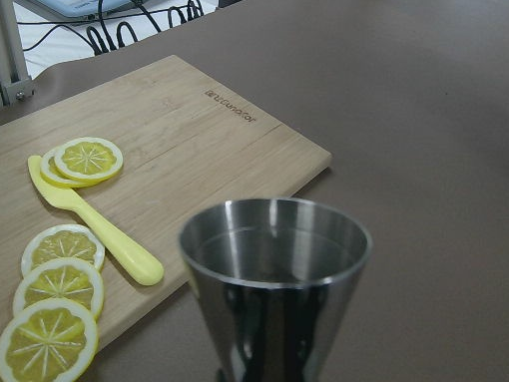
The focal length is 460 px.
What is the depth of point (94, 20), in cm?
81.5
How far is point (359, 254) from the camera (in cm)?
14.7
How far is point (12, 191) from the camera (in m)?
0.38
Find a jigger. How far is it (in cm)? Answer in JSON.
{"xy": [274, 264], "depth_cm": 16.3}
